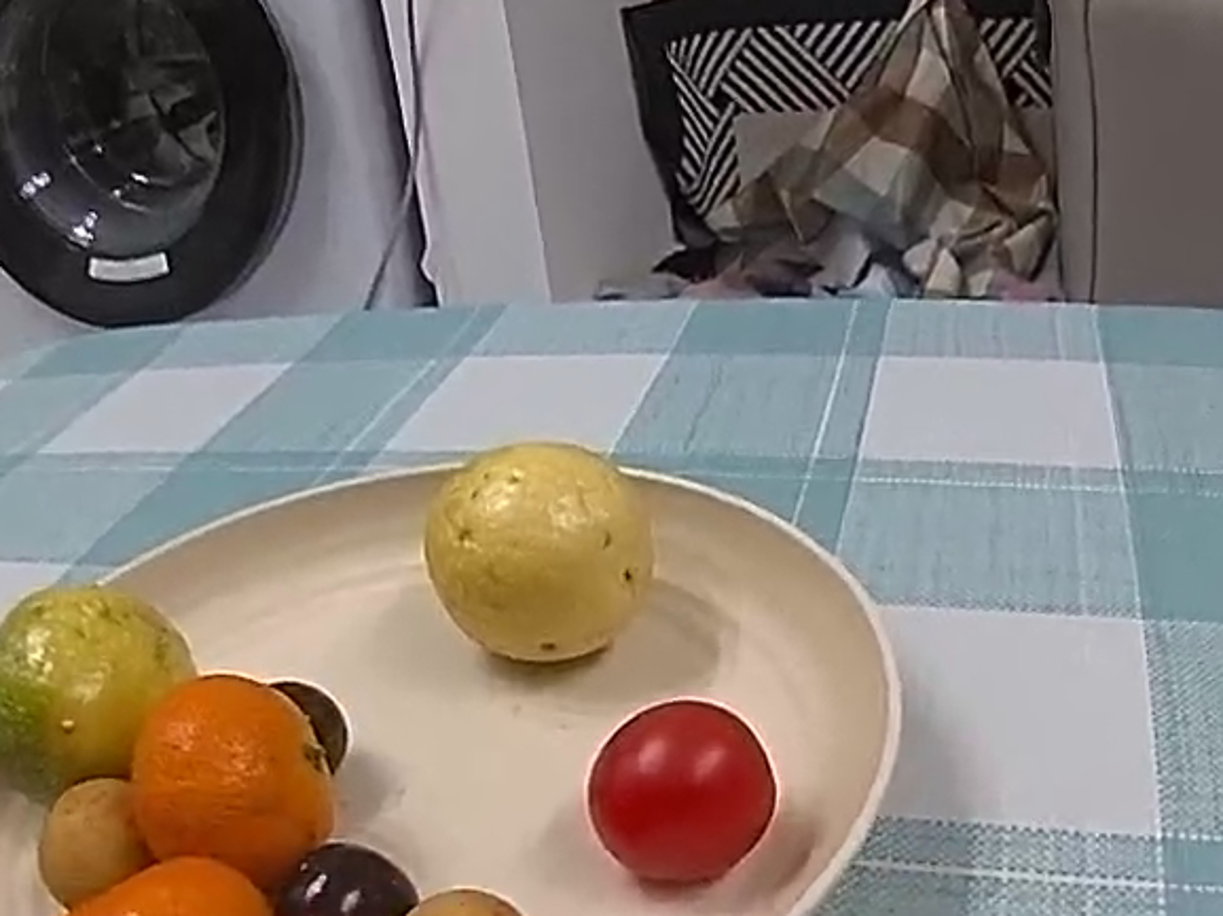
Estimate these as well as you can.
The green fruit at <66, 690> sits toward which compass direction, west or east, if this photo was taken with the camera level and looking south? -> east
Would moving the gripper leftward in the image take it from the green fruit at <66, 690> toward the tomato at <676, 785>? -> no
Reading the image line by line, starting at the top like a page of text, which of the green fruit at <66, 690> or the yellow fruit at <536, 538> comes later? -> the green fruit
